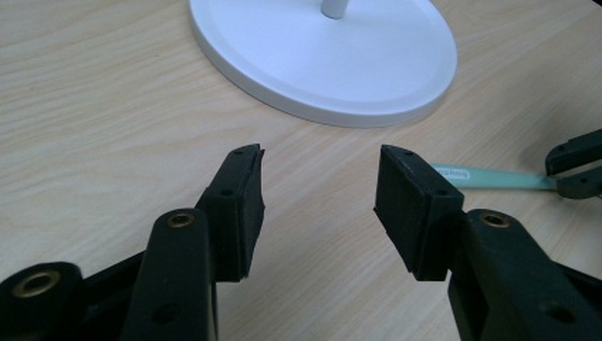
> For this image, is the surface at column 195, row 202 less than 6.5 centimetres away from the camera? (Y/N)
N
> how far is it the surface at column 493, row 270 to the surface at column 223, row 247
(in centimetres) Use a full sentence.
The distance of the surface at column 493, row 270 from the surface at column 223, row 247 is about 6.0 centimetres.
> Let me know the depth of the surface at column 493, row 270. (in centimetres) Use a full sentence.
The surface at column 493, row 270 sits 5.8 centimetres from the camera.
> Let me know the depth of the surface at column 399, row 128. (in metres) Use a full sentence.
The camera sees the surface at column 399, row 128 at a depth of 0.203 metres.
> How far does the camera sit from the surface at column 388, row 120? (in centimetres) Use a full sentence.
From the lens, the surface at column 388, row 120 is about 19.5 centimetres away.
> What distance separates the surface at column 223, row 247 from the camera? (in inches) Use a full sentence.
The surface at column 223, row 247 has a depth from the camera of 3.1 inches.
